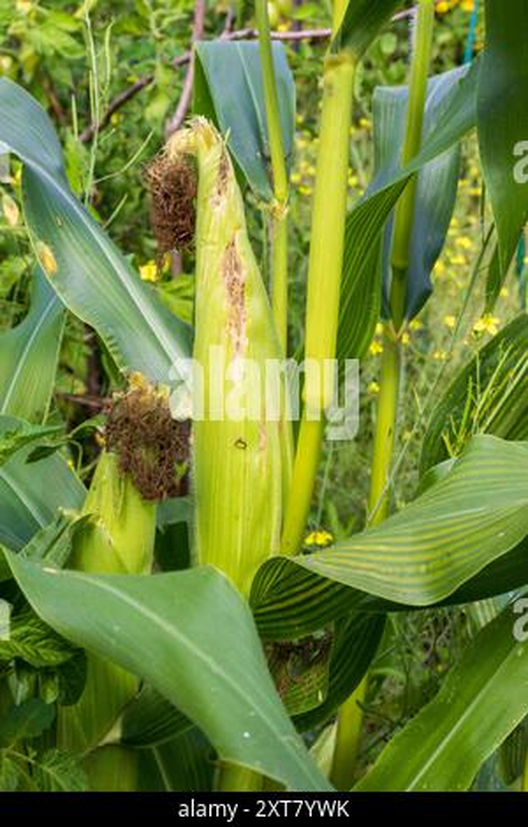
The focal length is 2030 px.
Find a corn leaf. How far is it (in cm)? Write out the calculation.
Pixel: (384, 203)
Edges: (338, 354), (476, 62)
Apparent size = √((476 - 338)² + (354 - 62)²) = 323 px
Actual size ≈ 17.5 cm
Distance from the camera = focal length × actual size / apparent size = 2030 × 17.5 / 323 = 110.0 cm
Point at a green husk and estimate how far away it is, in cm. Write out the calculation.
Pixel: (234, 340)
Edges: (206, 122), (245, 590)
Apparent size = √((245 - 206)² + (590 - 122)²) = 470 px
Actual size ≈ 24.0 cm
Distance from the camera = focal length × actual size / apparent size = 2030 × 24.0 / 470 = 103.7 cm
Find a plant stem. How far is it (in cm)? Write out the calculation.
Pixel: (324, 284)
Edges: (296, 551), (342, 51)
Apparent size = √((342 - 296)² + (551 - 51)²) = 502 px
Actual size ≈ 25.1 cm
Distance from the camera = focal length × actual size / apparent size = 2030 × 25.1 / 502 = 101.5 cm
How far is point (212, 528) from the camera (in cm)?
104.1
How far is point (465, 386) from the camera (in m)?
1.15
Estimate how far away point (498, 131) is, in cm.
105.2
